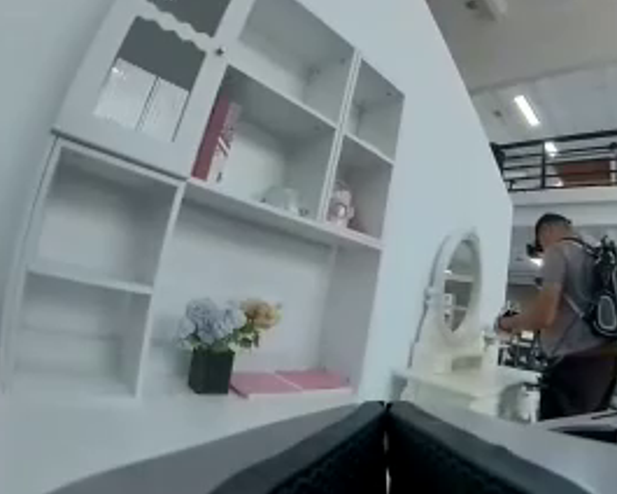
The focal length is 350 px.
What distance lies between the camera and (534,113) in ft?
16.771

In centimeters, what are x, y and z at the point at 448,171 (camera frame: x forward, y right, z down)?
(192.9, 81.6, -45.2)

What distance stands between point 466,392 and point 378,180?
0.958 m

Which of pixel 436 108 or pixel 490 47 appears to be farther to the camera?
pixel 490 47

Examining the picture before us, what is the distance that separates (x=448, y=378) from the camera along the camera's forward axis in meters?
1.528

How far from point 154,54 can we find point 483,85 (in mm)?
5642

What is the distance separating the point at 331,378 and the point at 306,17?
120.9 centimetres

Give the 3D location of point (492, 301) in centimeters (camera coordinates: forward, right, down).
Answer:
(229.6, 131.6, 41.1)

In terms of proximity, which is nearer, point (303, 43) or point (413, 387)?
point (303, 43)

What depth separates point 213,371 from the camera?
35.38 inches

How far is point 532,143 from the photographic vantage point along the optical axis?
449.3 centimetres

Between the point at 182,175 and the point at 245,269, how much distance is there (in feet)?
1.493

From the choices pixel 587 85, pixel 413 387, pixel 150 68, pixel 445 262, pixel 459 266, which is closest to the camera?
pixel 150 68

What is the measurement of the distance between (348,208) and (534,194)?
3.855m

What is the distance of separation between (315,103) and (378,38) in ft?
2.253

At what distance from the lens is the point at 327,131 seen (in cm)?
108.3

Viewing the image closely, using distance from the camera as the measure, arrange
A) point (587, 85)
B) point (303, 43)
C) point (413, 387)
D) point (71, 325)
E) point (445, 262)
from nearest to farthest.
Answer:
1. point (71, 325)
2. point (303, 43)
3. point (413, 387)
4. point (445, 262)
5. point (587, 85)

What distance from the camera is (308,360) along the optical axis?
1304mm

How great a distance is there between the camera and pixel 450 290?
6.390 ft

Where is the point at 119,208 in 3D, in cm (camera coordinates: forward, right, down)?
(91.5, -50.7, -9.9)

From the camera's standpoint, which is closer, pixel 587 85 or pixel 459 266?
pixel 459 266

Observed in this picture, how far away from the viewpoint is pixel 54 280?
82.0 cm

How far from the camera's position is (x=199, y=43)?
769 mm
